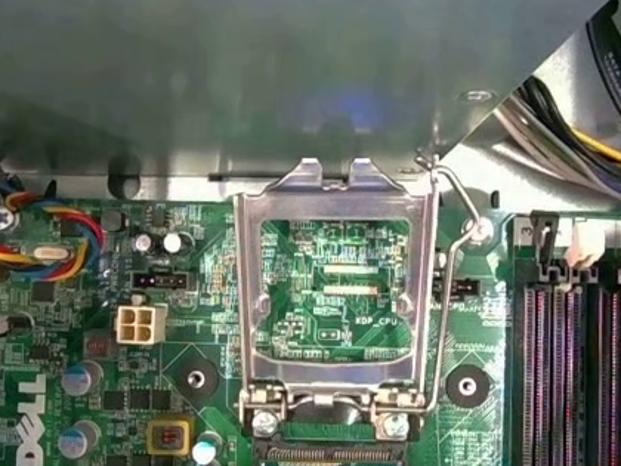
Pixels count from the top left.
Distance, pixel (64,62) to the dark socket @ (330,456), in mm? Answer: ~114 mm
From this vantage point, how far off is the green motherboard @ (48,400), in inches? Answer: ~6.3 in
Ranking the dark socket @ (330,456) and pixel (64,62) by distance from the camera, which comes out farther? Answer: the dark socket @ (330,456)
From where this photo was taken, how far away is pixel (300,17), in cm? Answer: ~7.2 cm
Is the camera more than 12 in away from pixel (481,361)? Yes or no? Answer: no
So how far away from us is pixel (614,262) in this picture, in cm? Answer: ~15.6 cm
